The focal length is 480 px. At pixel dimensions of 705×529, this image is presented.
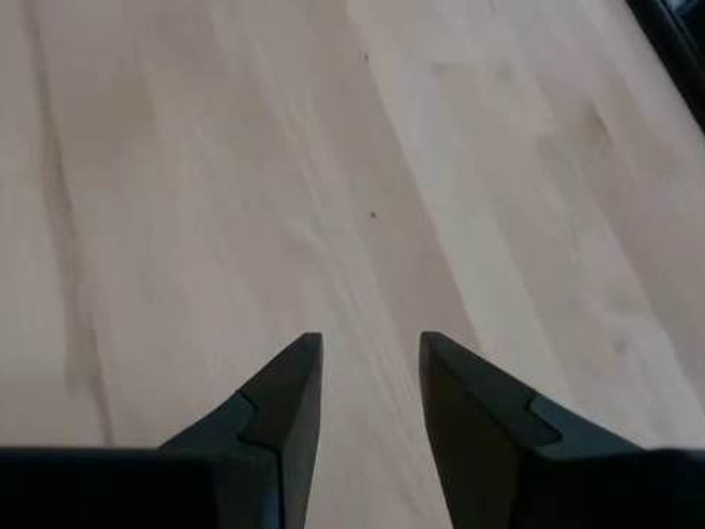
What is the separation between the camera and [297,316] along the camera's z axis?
235mm

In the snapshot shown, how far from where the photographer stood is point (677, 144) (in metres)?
0.405

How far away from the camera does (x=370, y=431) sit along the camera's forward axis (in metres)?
0.228

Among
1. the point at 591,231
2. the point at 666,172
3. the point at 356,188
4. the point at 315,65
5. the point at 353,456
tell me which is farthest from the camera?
the point at 666,172

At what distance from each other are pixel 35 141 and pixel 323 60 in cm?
17.2

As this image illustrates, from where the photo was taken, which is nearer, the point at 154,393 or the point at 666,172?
the point at 154,393

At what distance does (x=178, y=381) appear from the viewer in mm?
205

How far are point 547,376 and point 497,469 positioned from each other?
0.747 ft

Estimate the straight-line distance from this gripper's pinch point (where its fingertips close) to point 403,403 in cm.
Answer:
14.0

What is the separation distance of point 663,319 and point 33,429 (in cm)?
36.2

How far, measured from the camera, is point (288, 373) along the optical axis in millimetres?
81

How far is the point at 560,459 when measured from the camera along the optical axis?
0.182 ft

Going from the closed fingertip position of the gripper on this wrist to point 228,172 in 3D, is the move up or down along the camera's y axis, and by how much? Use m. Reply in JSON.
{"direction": "up", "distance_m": 0.068}

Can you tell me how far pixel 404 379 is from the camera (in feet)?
0.799

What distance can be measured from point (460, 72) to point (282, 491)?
13.27 inches

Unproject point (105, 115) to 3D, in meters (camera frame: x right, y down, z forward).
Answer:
(-0.127, -0.076, 0.237)

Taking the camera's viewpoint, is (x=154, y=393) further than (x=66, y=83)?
No

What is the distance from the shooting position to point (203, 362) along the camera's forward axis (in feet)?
0.694

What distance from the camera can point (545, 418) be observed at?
0.222ft

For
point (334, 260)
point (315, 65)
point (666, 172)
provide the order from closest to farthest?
point (334, 260) → point (315, 65) → point (666, 172)

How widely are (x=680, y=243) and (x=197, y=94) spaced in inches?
13.73

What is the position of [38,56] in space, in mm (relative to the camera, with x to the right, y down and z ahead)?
(-161, -107, 235)

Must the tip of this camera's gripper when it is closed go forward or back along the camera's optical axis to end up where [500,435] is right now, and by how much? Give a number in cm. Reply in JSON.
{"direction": "back", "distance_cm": 4.3}

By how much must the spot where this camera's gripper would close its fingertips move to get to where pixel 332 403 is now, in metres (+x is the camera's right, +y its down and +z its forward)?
(-0.014, 0.047, 0.117)

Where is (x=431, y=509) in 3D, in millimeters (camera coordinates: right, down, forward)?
(37, 115, 225)

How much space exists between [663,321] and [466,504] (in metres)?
0.306

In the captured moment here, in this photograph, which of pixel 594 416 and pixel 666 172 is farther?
pixel 666 172
